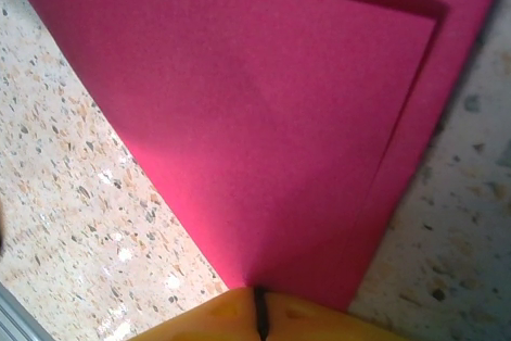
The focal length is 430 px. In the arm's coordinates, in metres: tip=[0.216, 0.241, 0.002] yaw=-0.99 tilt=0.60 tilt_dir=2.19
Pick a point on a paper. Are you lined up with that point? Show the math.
Paper: pixel (270, 108)
Spot straight below the gripper: (267, 312)
Gap right in the picture ≈ 0.004 m
Gap up in the picture ≈ 0.049 m
Picture right, in the arm's axes = (cos(yaw), sin(yaw)) = (cos(-0.99), sin(-0.99)) = (0.549, -0.836)
Picture up, in the arm's axes = (-sin(yaw), cos(yaw)) = (0.836, 0.549)
Move = gap right × picture right + gap up × picture up = 0.004 × (0.549, -0.836) + 0.049 × (0.836, 0.549) = (0.043, 0.024) m
Goal = tip + move = (0.216, 0.241) + (0.043, 0.024) = (0.259, 0.265) m
Length of the move = √(0.043² + 0.024²) = 0.049 m
Lined up (within 0.02 m)? 0.049 ≥ 0.02, so no
